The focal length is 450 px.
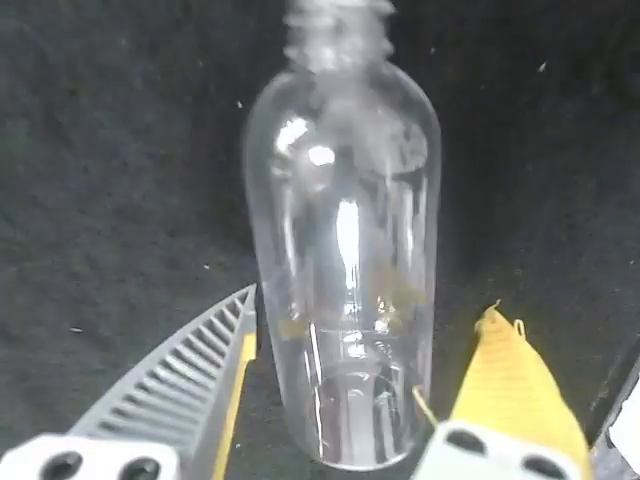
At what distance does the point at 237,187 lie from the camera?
0.12m

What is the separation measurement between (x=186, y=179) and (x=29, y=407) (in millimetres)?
99

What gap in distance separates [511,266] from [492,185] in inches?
1.09

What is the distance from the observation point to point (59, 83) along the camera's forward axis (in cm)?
11.2

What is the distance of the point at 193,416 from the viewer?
0.282 ft

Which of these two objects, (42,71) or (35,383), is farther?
(35,383)

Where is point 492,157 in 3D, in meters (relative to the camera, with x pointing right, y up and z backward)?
(0.050, 0.021, -0.124)

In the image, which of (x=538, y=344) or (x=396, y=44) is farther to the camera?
(x=538, y=344)

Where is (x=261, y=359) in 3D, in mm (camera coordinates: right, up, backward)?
(-15, -39, -143)

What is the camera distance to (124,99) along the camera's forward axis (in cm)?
11.4

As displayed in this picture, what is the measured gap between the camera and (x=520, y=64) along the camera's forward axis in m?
0.12

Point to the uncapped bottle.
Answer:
(345, 219)

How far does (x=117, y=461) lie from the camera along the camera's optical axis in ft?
0.23

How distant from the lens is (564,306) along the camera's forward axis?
0.14m

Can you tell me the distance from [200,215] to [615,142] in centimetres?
11.6

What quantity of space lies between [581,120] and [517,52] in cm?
2.7

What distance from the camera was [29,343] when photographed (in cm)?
14.2
